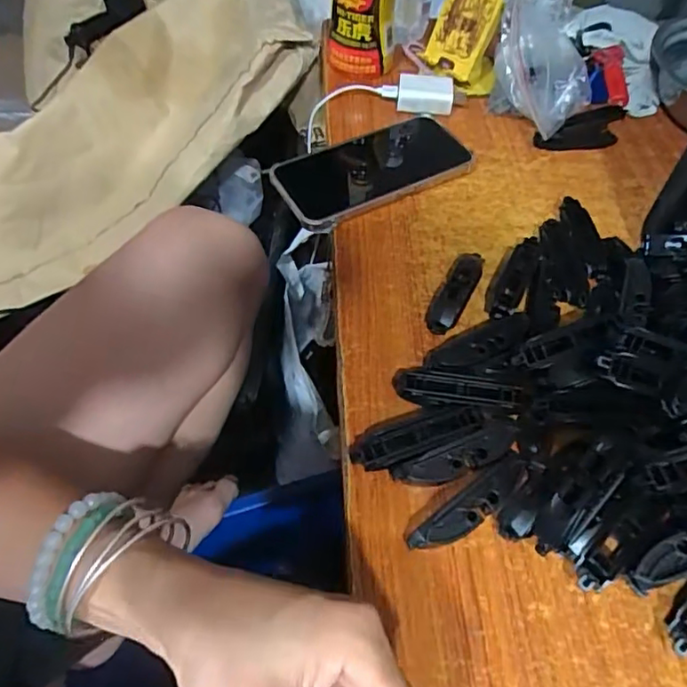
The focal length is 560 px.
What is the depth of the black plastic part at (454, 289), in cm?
40.7
